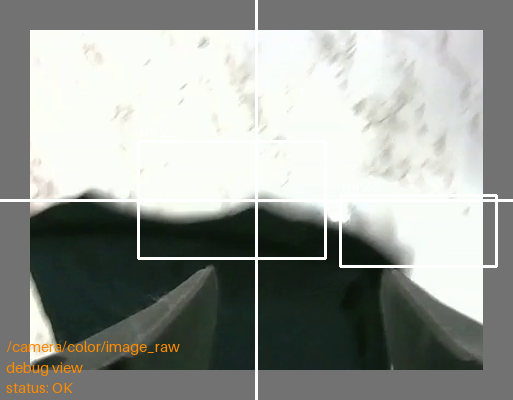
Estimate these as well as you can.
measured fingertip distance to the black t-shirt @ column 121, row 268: 0.170 metres
